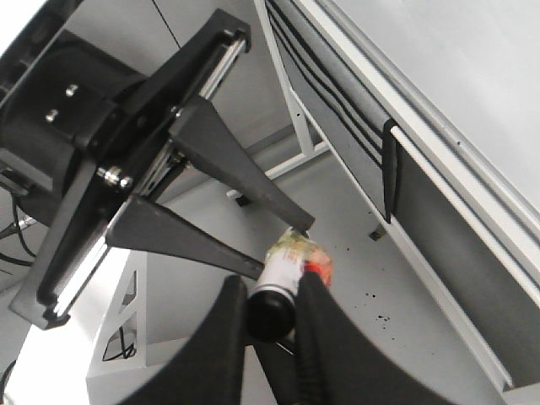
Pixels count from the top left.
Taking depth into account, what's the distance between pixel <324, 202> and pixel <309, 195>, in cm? ~5.8 cm
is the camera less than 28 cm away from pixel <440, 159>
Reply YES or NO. NO
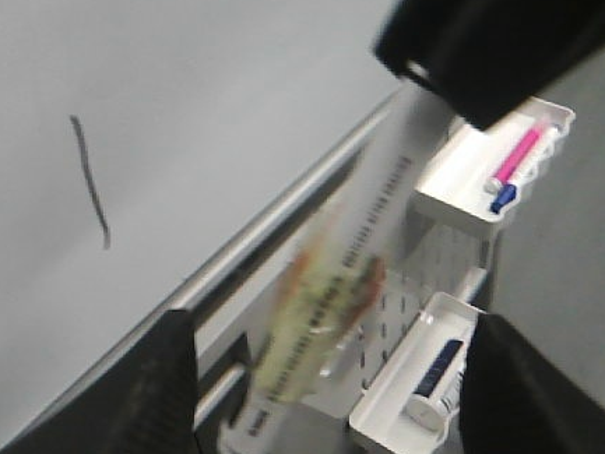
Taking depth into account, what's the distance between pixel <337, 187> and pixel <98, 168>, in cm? ~22.5 cm
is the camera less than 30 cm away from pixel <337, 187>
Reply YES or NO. NO
